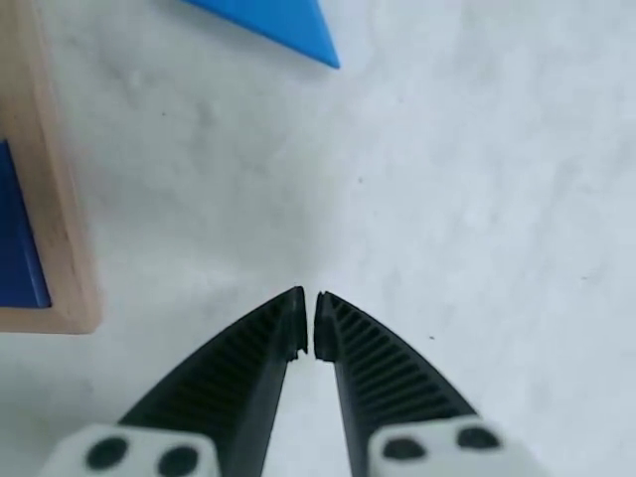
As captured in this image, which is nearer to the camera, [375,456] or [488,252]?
[375,456]

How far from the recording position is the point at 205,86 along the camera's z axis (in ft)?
0.373

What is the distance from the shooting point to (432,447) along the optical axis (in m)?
0.071

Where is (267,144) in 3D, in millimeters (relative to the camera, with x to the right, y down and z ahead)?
(-16, -25, 119)

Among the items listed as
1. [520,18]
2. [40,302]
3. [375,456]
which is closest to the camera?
[375,456]

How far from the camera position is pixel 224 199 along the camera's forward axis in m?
0.125

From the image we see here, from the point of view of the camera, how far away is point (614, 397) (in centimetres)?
14.9

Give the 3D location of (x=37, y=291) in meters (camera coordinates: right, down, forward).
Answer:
(-0.082, 0.015, 0.127)

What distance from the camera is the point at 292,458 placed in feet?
0.538

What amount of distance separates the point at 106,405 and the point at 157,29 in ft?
0.407

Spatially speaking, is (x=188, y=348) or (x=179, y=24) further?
(x=188, y=348)

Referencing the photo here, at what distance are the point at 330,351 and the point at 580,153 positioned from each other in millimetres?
83

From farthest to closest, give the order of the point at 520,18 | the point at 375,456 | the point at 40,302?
the point at 40,302, the point at 520,18, the point at 375,456

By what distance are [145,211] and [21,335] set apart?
6.4 centimetres

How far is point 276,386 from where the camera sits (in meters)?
0.109

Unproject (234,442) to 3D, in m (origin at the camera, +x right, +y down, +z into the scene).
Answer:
(-0.016, 0.035, 0.077)

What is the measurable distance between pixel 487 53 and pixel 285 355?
0.089m

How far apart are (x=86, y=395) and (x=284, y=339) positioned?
0.089 m

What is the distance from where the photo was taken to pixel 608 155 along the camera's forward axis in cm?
11.8

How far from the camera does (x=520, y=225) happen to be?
0.126 metres

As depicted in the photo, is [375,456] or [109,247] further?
[109,247]

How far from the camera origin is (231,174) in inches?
4.82

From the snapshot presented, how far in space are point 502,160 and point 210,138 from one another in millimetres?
78
